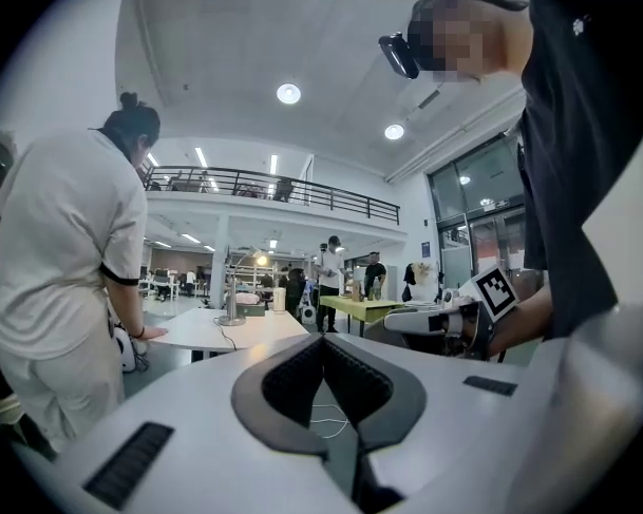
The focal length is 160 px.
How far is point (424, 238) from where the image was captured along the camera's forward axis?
399.8 centimetres

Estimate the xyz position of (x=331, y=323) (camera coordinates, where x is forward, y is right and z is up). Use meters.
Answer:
(2.661, 0.166, -1.159)

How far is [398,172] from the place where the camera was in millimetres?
4543

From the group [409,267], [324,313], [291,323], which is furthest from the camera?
[409,267]

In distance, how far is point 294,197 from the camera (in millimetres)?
3997

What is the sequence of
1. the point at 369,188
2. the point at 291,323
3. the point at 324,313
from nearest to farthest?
the point at 291,323
the point at 324,313
the point at 369,188

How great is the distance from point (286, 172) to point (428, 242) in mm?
5328

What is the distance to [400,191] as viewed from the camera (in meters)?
4.90

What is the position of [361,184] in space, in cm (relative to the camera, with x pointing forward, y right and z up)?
(473.1, 126.9, 230.8)

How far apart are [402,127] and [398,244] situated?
3.39 meters

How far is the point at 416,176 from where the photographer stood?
4.28m

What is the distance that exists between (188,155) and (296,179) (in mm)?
4267

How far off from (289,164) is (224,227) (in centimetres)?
353.9

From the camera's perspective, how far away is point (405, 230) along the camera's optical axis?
463.7cm

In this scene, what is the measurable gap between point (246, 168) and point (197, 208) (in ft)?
10.54

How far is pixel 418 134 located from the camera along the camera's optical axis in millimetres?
3395

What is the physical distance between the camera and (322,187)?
418.3 centimetres

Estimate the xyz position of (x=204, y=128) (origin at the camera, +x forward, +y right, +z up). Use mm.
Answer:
(3183, -3322, 3673)

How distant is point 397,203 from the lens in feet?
16.46

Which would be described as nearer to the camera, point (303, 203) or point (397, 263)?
point (303, 203)

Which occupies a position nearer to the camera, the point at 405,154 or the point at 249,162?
the point at 405,154

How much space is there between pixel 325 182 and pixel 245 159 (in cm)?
308.1
